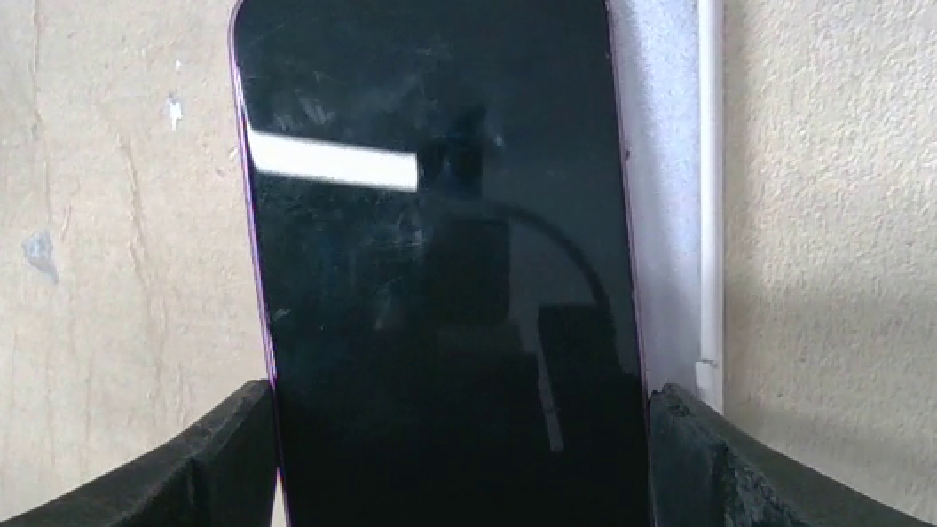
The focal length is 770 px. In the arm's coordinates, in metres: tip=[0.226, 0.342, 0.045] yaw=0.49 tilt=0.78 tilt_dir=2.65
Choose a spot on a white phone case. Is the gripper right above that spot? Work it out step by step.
White phone case: pixel (696, 149)
Where the gripper would land: (467, 400)
Error right in the picture ≈ 0.033 m
Error up in the picture ≈ 0.047 m
Picture right, in the arm's axes = (cos(yaw), sin(yaw)) = (cos(0.49), sin(0.49)) = (0.882, 0.471)
Picture up, in the arm's axes = (-sin(yaw), cos(yaw)) = (-0.471, 0.882)
Move = error right × picture right + error up × picture up = 0.033 × (0.882, 0.471) + 0.047 × (-0.471, 0.882) = (0.007, 0.057) m
New position = tip + move = (0.226, 0.342) + (0.007, 0.057) = (0.233, 0.399) m
Distance to move = √(0.007² + 0.057²) = 0.057 m
Lined up (within 0.02 m)? 0.057 ≥ 0.02, so no
